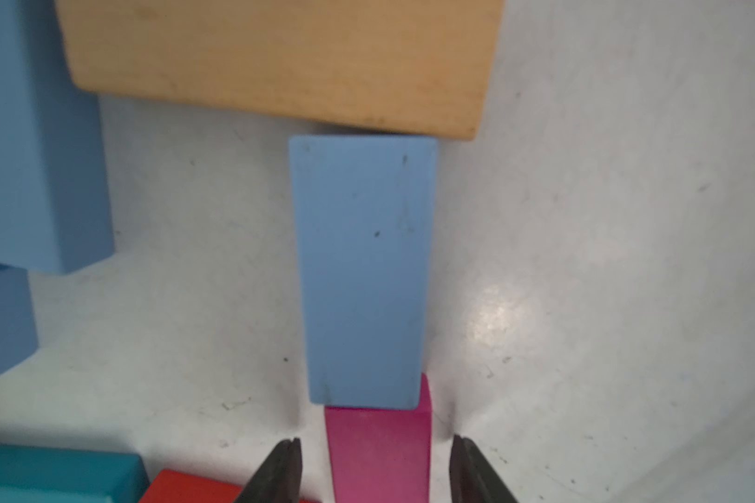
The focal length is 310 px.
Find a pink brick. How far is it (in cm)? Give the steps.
Position in the image: (379, 483)
Opposite edges: (330, 465), (430, 465)
Apparent size = 430 - 330 = 100 px
Real size ≈ 2.7 cm
Depth = focal length · real size / apparent size = 310 · 2.7 / 100 = 8.4 cm
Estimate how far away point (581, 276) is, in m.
0.082
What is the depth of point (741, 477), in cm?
10.3
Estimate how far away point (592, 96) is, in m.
0.067
